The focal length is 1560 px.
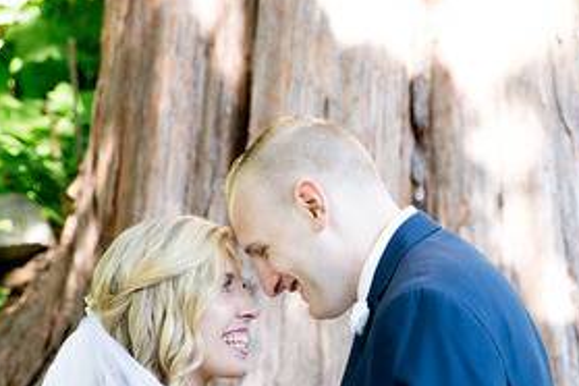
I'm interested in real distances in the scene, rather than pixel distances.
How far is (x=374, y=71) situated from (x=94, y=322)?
2208mm

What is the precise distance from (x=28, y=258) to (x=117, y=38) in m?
1.99

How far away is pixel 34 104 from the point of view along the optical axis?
8.40 meters

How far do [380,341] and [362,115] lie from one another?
2.61 metres

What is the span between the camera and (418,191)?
224 inches

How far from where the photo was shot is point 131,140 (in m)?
6.00

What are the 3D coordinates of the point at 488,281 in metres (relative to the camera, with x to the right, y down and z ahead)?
(0.40, 0.18, 3.11)

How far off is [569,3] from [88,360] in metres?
3.26

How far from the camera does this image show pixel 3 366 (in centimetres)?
649

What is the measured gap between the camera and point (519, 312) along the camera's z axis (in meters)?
3.17

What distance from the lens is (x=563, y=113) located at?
19.8 feet

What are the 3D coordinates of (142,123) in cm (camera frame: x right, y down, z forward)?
(-56, -26, 594)

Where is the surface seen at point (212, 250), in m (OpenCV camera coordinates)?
(-0.18, 0.13, 3.64)

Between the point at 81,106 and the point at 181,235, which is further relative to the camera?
the point at 81,106

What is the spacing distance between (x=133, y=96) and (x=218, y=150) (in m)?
0.51

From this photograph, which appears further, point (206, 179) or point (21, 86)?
point (21, 86)

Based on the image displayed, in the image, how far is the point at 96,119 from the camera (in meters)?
6.41

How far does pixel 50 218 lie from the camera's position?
7.99 meters

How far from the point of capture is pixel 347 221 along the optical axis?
324 cm

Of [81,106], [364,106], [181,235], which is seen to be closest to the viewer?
[181,235]

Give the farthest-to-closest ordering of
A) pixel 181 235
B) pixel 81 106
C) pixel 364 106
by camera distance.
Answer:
pixel 81 106, pixel 364 106, pixel 181 235

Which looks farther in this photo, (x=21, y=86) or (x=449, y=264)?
(x=21, y=86)

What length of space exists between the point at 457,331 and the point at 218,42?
3.07 meters
